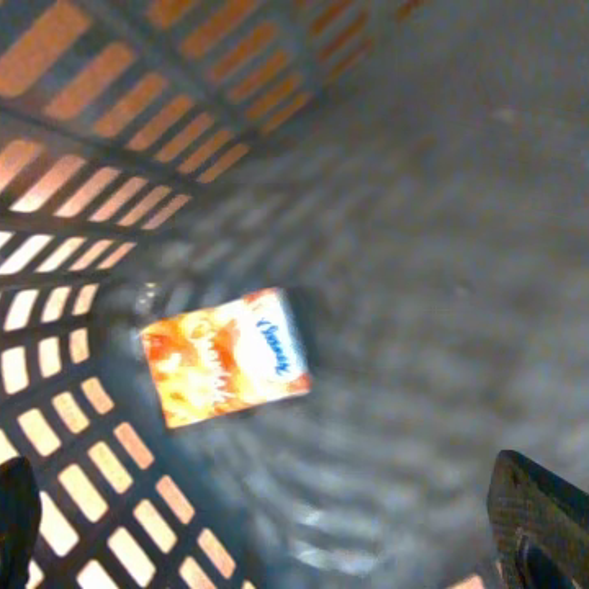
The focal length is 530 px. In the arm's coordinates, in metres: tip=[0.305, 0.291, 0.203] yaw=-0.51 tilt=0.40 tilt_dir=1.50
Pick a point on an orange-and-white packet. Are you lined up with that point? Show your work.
Orange-and-white packet: pixel (224, 350)
Where the gripper would land: (328, 326)
Gap right in the image ≈ -0.049 m
Gap up in the image ≈ -0.010 m
Image right, in the arm's axes = (cos(yaw), sin(yaw)) = (cos(-0.51), sin(-0.51)) = (0.873, -0.488)
Image up, in the arm's axes = (-sin(yaw), cos(yaw)) = (0.488, 0.873)
Move = gap right * image right + gap up * image up = -0.049 * (0.873, -0.488) + (-0.010) * (0.488, 0.873) = (-0.048, 0.015) m
New position = tip + move = (0.305, 0.291) + (-0.048, 0.015) = (0.257, 0.306) m
Length of the move = sqrt((-0.048)^2 + 0.015^2) = 0.050 m
Lined up (within 0.02 m)? 0.050 >= 0.02, so no
